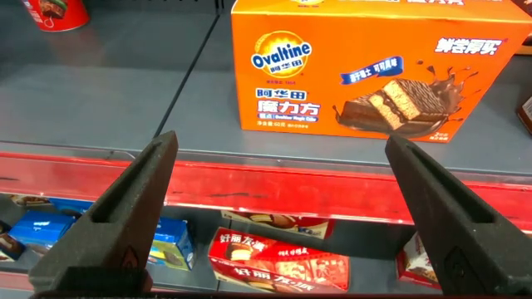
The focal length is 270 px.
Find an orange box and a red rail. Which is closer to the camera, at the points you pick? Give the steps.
Orange box: pixel (365, 67), depth ≈ 18.4 cm
Red rail: pixel (290, 179), depth ≈ 21.3 cm
Compare the depths: 18.4 < 21.3
Closer: orange box
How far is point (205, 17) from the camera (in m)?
0.405
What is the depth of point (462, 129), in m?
0.238
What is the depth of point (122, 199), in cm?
8.2
